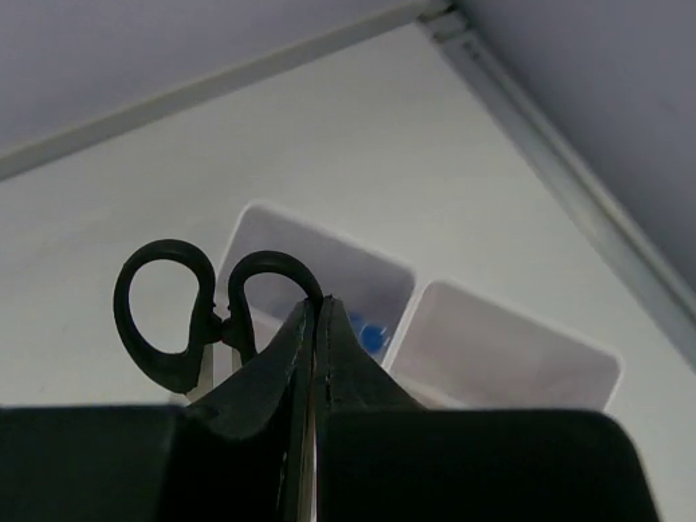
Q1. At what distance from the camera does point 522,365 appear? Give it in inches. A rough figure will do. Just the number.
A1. 10

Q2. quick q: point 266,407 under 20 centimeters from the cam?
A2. yes

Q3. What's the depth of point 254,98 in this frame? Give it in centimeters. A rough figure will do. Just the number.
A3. 46

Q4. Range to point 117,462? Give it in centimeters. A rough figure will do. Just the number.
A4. 3

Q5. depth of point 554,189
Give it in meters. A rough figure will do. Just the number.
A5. 0.43

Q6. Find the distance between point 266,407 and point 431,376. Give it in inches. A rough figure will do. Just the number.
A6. 9

